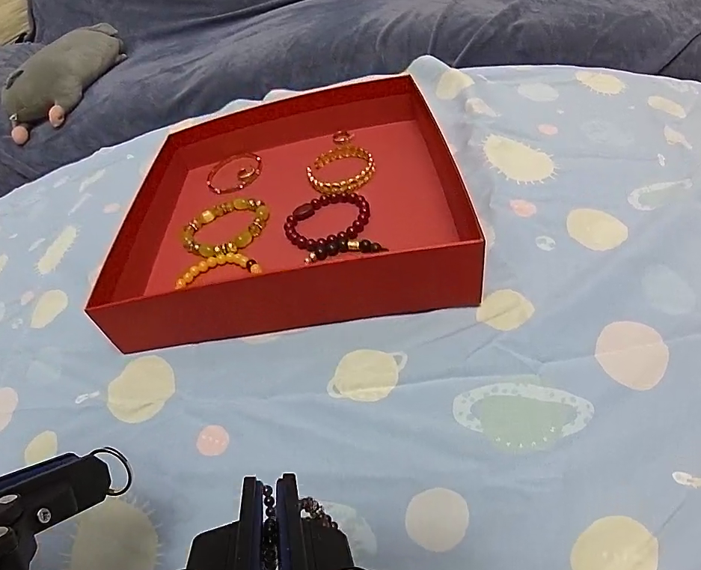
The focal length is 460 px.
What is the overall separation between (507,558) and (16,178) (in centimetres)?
134.1

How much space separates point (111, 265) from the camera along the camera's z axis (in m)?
0.294

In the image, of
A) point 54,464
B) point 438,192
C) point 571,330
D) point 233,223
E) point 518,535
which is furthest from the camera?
point 233,223

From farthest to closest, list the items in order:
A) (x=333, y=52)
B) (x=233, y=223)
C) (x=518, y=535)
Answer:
(x=333, y=52) → (x=233, y=223) → (x=518, y=535)

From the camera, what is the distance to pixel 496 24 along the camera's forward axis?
0.819 metres

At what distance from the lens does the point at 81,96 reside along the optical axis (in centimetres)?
99.8

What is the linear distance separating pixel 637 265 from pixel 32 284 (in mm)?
522

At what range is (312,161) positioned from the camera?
40.9 cm

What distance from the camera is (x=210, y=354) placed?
27.6 cm

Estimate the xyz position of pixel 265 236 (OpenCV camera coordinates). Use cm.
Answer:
(-6.3, -3.8, 34.7)

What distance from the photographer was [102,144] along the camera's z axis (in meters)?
0.969

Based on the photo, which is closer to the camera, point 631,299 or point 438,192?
point 631,299

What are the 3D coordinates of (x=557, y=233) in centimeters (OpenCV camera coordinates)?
(14.1, -4.0, 29.4)

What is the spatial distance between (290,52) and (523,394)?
87.4 cm

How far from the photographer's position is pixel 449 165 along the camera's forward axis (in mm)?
299

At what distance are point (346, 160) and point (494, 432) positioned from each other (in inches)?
10.55

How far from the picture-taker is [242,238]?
341 mm

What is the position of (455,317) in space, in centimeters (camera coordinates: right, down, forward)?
(6.0, 1.7, 26.1)

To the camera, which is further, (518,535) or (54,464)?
(518,535)

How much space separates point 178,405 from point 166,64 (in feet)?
3.370

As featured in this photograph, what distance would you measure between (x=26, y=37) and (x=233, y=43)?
3.511ft

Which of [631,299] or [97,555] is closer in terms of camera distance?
[97,555]

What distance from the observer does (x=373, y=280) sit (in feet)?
0.814
